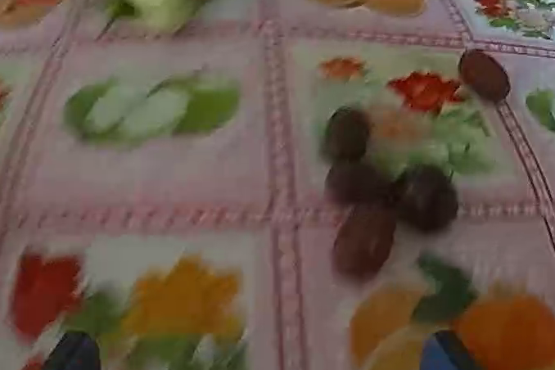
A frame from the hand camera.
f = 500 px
Looking at this photo, what's the depth of the wrinkled dark fruit seen at (363, 243)? I'd say 17.3 centimeters.
Edge to edge, how wide is the wrinkled dark fruit seen at (363, 243)? About 2.0 centimeters, judging by the image.
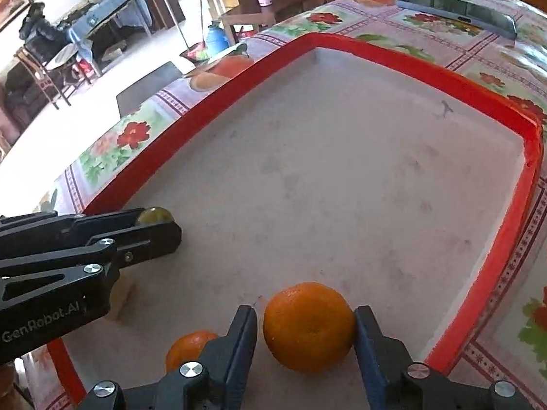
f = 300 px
Looking at this photo, what's the depth of the tray? I'd say 16.9 centimeters.
Edge to edge, how wide is the orange seen at (307, 322)? About 3.5 centimeters, judging by the image.
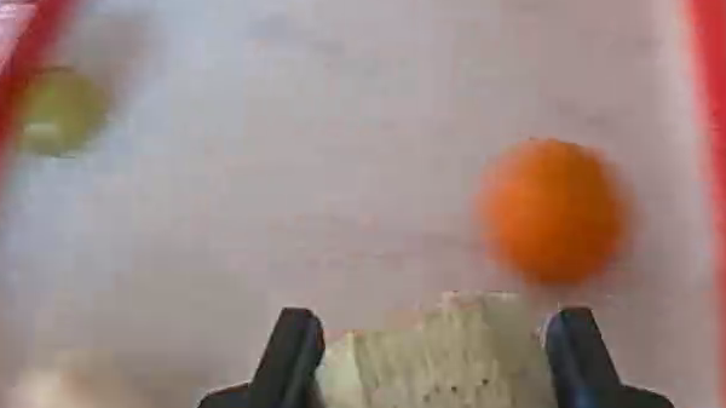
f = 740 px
Looking at this photo, what's the depth of the orange seen at (552, 201)? I'd say 17.0 centimeters.
